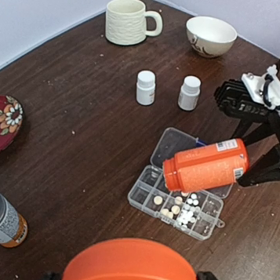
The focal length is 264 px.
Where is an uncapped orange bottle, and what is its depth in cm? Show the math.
Location: (206, 165)
Edge pixels: (201, 148), (211, 188)
Size in pixels = √((211 - 201)² + (188 - 148)²) = 41 px
Actual size ≈ 5.0 cm
Depth = focal length · actual size / size in pixels = 264 · 5.0 / 41 = 32.2 cm
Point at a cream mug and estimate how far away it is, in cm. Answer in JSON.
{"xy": [126, 20], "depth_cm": 53.8}
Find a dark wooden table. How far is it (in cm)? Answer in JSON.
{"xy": [78, 158], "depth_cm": 42.0}
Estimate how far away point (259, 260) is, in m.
0.319
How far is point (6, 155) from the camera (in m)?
0.427
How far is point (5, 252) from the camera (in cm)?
33.4
